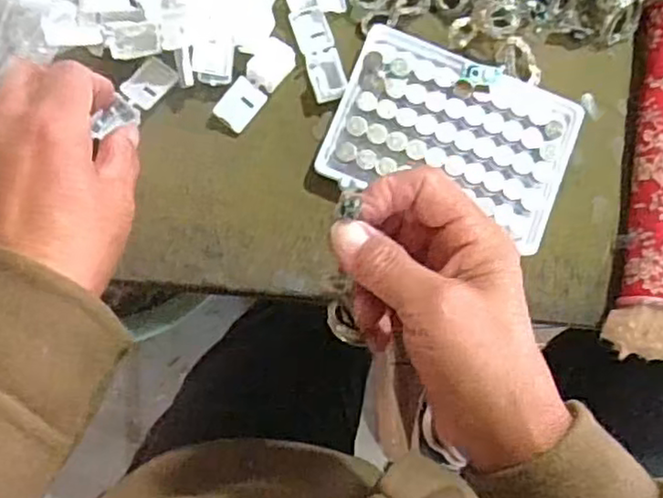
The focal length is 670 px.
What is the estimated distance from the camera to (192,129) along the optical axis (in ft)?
1.235

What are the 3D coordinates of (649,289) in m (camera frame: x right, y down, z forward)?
(0.169, 0.021, 0.351)

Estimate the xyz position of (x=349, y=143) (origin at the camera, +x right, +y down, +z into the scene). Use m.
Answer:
(0.010, -0.057, 0.367)

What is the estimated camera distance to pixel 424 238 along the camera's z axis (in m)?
0.303

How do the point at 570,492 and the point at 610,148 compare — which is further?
the point at 610,148

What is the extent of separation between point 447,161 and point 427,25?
0.088 metres

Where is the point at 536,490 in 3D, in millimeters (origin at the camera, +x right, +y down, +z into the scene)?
(79, 93, 254)

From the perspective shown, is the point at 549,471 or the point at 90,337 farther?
the point at 90,337

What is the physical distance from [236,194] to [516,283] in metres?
0.167

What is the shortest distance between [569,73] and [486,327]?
0.208 m

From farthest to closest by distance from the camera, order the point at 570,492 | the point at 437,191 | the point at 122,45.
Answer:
the point at 122,45 > the point at 437,191 > the point at 570,492

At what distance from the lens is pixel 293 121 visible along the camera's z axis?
381mm

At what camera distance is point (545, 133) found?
1.219 feet

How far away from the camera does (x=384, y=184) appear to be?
29.3cm

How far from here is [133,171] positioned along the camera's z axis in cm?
34.5

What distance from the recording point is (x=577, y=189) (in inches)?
15.14

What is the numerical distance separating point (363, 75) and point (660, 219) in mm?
182

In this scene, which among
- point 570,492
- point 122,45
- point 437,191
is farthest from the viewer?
point 122,45

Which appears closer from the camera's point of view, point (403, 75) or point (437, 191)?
point (437, 191)

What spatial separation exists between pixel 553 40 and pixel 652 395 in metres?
0.243

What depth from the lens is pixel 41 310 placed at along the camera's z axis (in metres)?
0.272

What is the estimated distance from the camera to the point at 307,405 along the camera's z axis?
1.896 ft

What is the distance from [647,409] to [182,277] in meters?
0.322
